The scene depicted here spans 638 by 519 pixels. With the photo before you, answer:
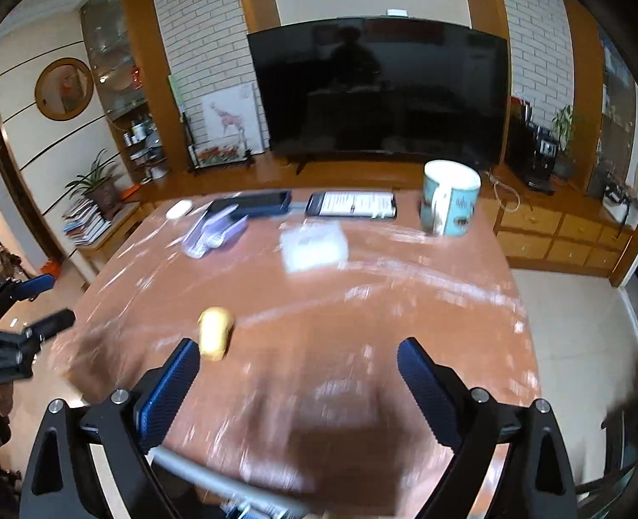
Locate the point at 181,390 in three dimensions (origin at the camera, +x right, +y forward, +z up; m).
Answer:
(-0.052, 0.080, -0.050)

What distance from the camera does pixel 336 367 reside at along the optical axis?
0.749ft

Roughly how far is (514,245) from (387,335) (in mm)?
1427

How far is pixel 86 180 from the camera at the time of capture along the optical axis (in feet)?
3.847

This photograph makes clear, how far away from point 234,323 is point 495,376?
0.943ft

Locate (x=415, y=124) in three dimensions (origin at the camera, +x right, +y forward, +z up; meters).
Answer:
(0.470, 1.066, 0.648)

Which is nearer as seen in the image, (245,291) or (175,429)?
(175,429)

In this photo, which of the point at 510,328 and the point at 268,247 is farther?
the point at 268,247

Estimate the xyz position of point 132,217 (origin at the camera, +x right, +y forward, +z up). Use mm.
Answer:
(-1252, 1415, 305)

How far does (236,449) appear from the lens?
17.3 cm

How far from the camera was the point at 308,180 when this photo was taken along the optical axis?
47.55 inches

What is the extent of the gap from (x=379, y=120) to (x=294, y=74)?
45.9cm

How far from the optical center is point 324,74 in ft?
3.216

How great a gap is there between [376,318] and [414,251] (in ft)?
0.388

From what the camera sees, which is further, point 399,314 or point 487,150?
point 487,150

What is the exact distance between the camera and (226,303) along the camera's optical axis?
0.982ft

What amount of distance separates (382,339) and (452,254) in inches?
6.46

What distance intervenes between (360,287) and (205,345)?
0.182 m

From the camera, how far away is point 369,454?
0.163 meters

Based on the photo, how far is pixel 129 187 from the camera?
64.62 inches

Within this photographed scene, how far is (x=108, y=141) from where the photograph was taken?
1342 mm

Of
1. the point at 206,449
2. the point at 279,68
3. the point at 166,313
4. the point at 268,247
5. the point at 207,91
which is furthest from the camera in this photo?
the point at 207,91

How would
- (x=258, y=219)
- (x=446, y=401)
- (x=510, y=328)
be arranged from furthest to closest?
(x=258, y=219), (x=510, y=328), (x=446, y=401)
